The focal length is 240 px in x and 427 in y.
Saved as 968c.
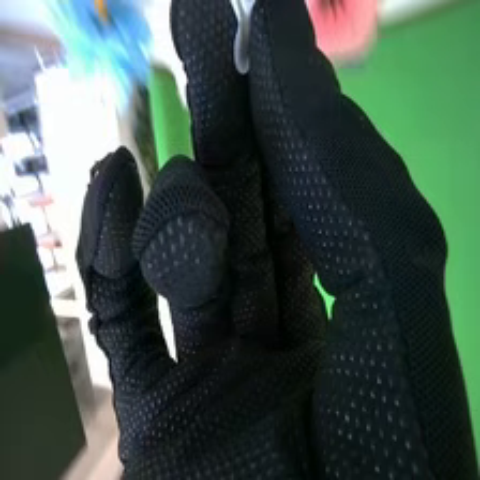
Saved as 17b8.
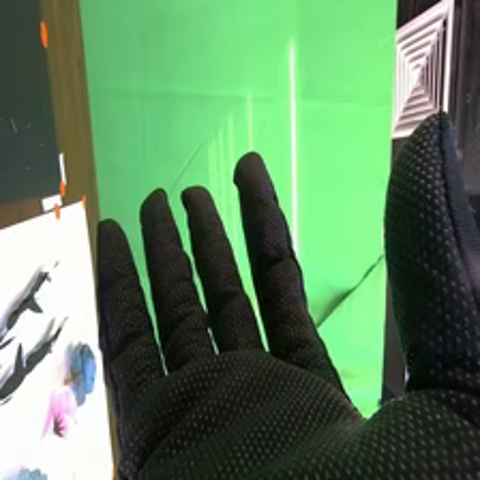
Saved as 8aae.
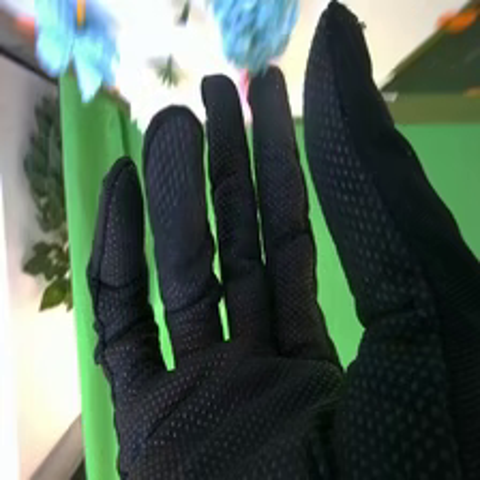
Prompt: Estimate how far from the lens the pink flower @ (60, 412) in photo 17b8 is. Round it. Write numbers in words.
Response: thirty-two centimetres

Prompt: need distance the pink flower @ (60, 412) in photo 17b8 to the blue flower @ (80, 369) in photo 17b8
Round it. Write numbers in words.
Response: four centimetres

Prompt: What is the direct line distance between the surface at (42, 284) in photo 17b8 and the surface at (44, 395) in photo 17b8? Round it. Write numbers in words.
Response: eight centimetres

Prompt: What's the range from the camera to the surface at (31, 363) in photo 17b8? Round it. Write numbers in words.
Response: twenty-seven centimetres

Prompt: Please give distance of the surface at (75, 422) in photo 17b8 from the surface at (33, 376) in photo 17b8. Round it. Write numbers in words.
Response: ten centimetres

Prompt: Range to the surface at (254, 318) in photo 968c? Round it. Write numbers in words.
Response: ten centimetres

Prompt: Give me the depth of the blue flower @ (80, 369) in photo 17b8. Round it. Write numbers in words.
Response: thirty-six centimetres

